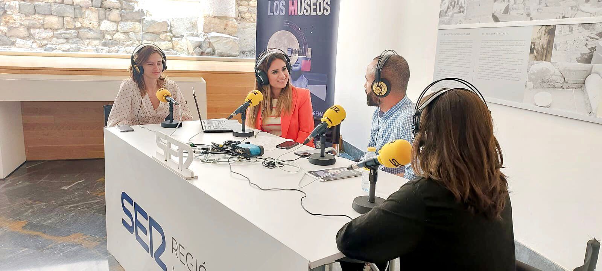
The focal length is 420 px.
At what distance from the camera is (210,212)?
1510mm

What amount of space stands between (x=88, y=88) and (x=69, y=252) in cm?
185

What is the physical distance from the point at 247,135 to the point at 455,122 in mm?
1601

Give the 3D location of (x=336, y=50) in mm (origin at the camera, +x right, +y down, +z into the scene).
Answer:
(329, -784, 3854)

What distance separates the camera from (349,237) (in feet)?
3.55

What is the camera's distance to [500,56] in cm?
245

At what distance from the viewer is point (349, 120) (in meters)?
4.64

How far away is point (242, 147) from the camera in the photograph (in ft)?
6.66

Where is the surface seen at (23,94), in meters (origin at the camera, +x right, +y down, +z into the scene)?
(-2.47, -0.36, 3.70)

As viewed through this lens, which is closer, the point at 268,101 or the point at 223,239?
the point at 223,239

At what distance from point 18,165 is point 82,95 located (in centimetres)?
103

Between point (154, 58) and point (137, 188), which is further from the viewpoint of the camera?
point (154, 58)

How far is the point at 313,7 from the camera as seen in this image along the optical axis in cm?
372

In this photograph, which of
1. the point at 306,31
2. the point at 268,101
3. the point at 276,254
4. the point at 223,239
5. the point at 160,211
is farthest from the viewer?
the point at 306,31

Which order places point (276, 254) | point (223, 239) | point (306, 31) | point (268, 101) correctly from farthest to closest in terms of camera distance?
point (306, 31) > point (268, 101) > point (223, 239) > point (276, 254)

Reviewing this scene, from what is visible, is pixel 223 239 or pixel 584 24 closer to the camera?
pixel 223 239

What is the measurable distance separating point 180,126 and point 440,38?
1900 millimetres

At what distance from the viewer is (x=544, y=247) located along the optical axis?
7.52ft

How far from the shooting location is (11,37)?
13.9 ft

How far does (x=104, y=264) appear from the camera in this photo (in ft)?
7.93

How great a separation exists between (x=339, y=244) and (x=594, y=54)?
164 centimetres

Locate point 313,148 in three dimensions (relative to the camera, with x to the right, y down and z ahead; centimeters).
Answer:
(7, 7, 219)

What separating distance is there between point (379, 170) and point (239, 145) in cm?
70
